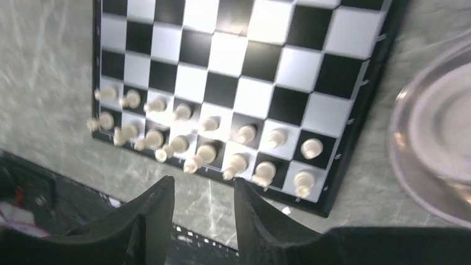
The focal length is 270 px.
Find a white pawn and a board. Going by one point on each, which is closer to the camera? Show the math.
White pawn: pixel (203, 157), depth ≈ 26.3 cm
Board: pixel (264, 65), depth ≈ 23.2 cm
Comparison: 23.2 < 26.3
Answer: board
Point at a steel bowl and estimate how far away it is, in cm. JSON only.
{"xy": [430, 123], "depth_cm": 21.2}
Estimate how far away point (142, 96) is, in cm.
28.6
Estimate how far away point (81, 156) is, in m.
0.372
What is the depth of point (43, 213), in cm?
43.2
